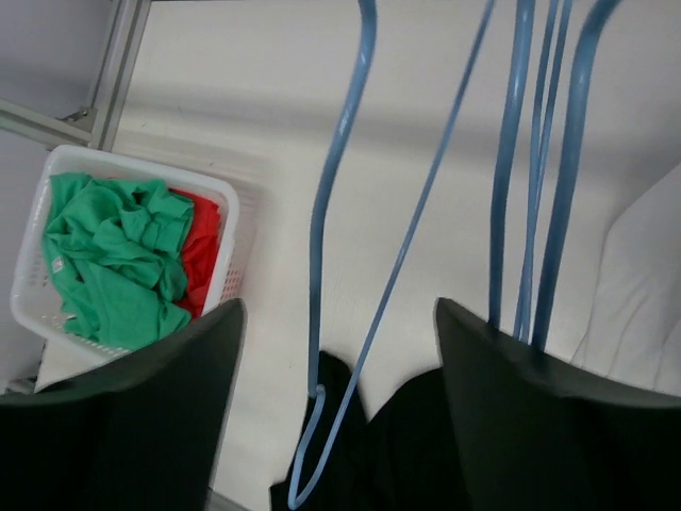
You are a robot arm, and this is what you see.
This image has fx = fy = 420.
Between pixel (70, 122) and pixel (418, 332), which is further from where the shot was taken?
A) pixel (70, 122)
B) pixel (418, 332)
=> A
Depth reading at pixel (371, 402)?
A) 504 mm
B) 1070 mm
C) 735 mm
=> A
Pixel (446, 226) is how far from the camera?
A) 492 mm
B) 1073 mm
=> A
